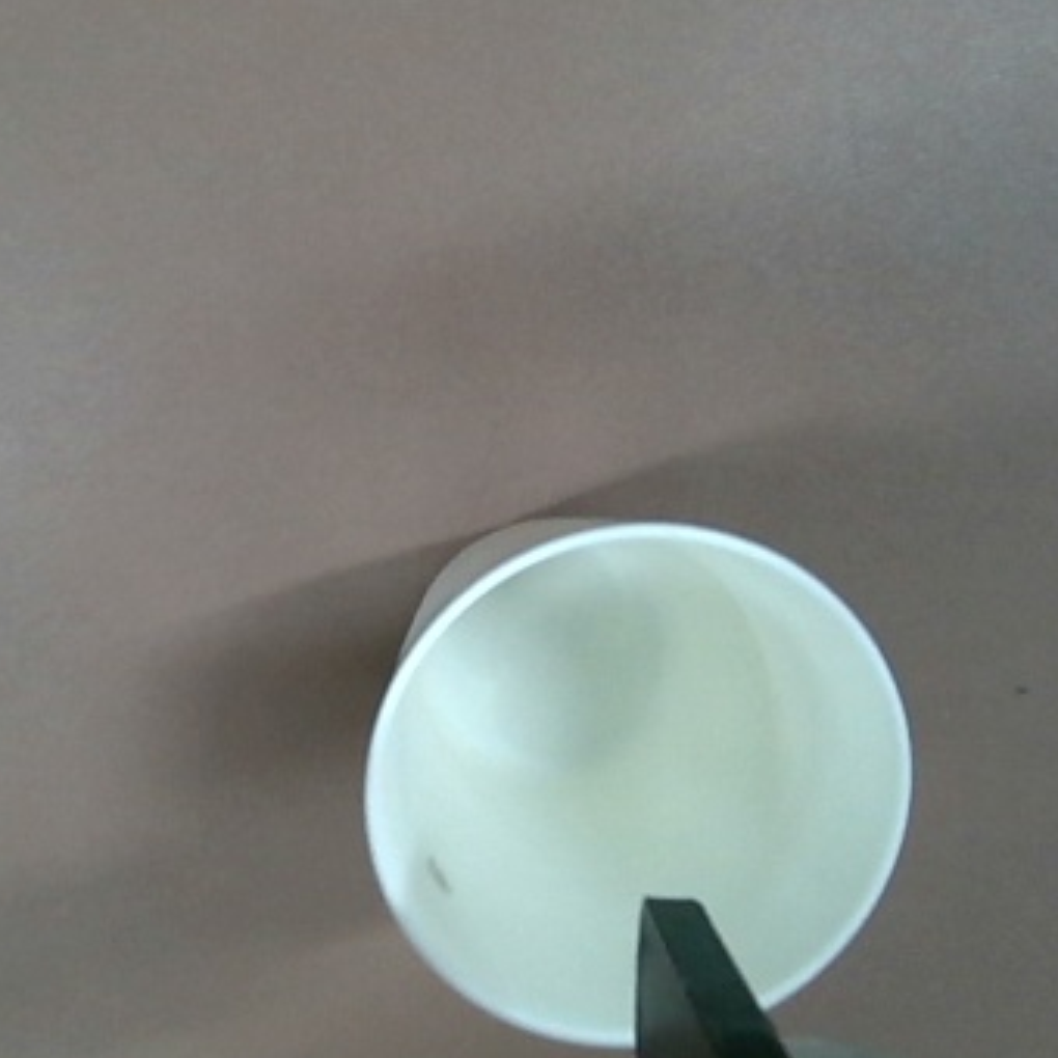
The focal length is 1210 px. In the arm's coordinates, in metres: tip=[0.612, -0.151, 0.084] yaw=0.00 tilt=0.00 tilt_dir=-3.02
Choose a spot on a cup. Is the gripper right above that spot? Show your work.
Cup: pixel (636, 711)
Where the gripper would land: (310, 765)
Error right in the picture: about 0.068 m
Error up in the picture: about 0.011 m
Picture right, in the arm's axes = (cos(yaw), sin(yaw)) = (cos(0.00), sin(0.00)) = (1.000, 0.000)
Picture up, in the arm's axes = (-sin(yaw), cos(yaw)) = (0.000, 1.000)
Move = error right * picture right + error up * picture up = 0.068 * (1.000, 0.000) + 0.011 * (0.000, 1.000) = (0.068, 0.011) m
Goal = tip + move = (0.612, -0.151) + (0.068, 0.011) = (0.680, -0.140) m
Length of the move = sqrt(0.068^2 + 0.011^2) = 0.069 m
Lined up (within 0.02 m)? 0.069 >= 0.02, so no
